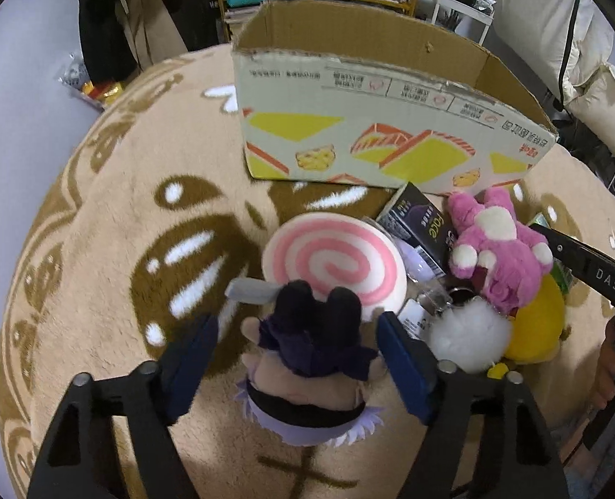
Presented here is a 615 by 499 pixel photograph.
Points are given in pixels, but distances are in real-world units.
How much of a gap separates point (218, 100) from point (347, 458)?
356 millimetres

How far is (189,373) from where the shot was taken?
0.239 ft

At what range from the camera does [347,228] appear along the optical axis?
0.444ft

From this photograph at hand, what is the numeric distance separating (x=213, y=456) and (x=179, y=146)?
0.269 meters

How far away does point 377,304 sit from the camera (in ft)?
0.408

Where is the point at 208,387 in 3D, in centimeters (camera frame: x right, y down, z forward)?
(-6.7, 9.5, 14.8)

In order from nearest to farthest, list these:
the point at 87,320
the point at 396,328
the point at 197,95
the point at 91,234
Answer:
the point at 396,328
the point at 87,320
the point at 91,234
the point at 197,95

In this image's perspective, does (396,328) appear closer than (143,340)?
Yes

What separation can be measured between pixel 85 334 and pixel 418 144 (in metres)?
0.301

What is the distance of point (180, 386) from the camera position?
0.065 meters

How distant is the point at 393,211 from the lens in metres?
0.165

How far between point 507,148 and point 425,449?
0.644 ft

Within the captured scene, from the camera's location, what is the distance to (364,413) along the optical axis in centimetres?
11.7

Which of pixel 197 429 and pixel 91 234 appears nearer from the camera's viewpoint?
pixel 197 429

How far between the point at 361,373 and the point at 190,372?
0.231ft

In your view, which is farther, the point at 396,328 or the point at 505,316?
the point at 505,316

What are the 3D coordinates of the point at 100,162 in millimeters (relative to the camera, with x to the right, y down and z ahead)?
(-256, -109, 227)

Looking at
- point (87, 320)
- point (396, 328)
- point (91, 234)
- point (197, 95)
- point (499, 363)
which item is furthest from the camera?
point (197, 95)

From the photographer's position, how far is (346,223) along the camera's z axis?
0.447ft

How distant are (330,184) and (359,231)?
84mm

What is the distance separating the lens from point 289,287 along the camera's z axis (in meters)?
0.103

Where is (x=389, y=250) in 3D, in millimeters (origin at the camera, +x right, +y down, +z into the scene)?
(44, 0, 132)

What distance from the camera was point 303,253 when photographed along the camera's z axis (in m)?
0.132
